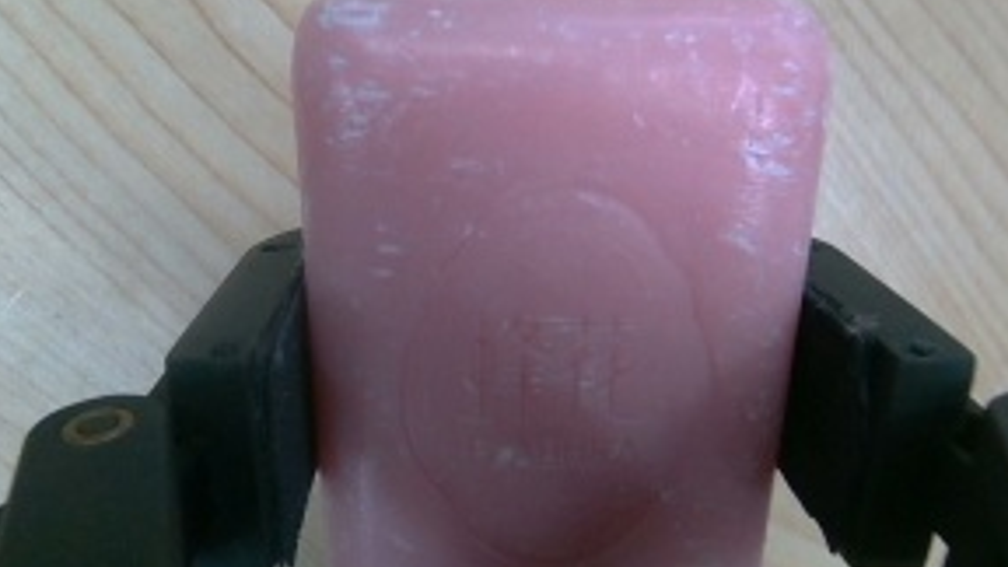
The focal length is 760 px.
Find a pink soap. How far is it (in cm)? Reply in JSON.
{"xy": [561, 134], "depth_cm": 6.3}
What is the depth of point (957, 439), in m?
0.07
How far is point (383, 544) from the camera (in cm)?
7.6
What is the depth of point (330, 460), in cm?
7.8
